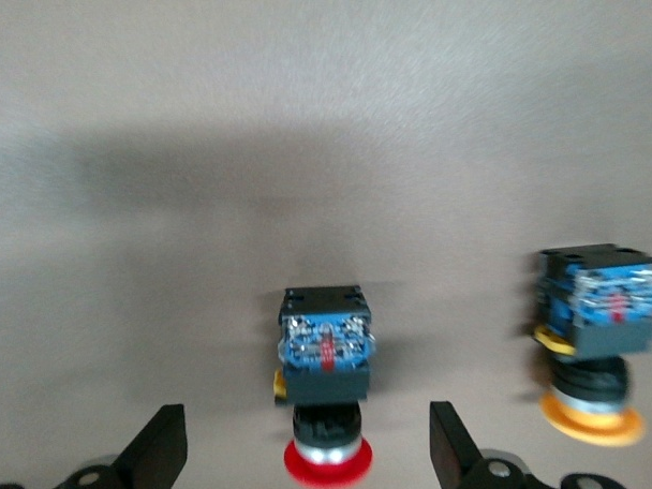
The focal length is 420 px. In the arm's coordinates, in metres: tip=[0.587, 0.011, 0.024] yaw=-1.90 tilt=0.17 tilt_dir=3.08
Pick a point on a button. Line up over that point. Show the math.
Button: pixel (327, 370)
Spot straight below the gripper: (307, 409)
Offset right in the picture ≈ 0.008 m
Offset up in the picture ≈ 0.019 m
Picture right, in the arm's axes = (cos(yaw), sin(yaw)) = (cos(-1.90), sin(-1.90)) = (-0.323, -0.946)
Picture up, in the arm's axes = (-sin(yaw), cos(yaw)) = (0.946, -0.323)
Move = offset right × picture right + offset up × picture up = 0.008 × (-0.323, -0.946) + 0.019 × (0.946, -0.323) = (0.015, -0.014) m
Target = tip + move = (0.587, 0.011) + (0.015, -0.014) = (0.602, -0.003) m
Length of the move = √(0.015² + (-0.014)²) = 0.021 m
Lined up to begin with (within 0.02 m)? 0.021 ≥ 0.02, so no
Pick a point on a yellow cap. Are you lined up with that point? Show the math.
Yellow cap: pixel (594, 425)
Spot straight below the gripper: (307, 409)
Offset right in the picture ≈ 0.118 m
Offset up in the picture ≈ -0.012 m
Picture right, in the arm's axes = (cos(yaw), sin(yaw)) = (cos(-1.90), sin(-1.90)) = (-0.323, -0.946)
Picture up, in the arm's axes = (-sin(yaw), cos(yaw)) = (0.946, -0.323)
Move = offset right × picture right + offset up × picture up = 0.118 × (-0.323, -0.946) + (-0.012) × (0.946, -0.323) = (-0.049, -0.108) m
Target = tip + move = (0.587, 0.011) + (-0.049, -0.108) = (0.538, -0.097) m
Length of the move = √((-0.049)² + (-0.108)²) = 0.119 m
Lined up (within 0.02 m)? 0.119 ≥ 0.02, so no
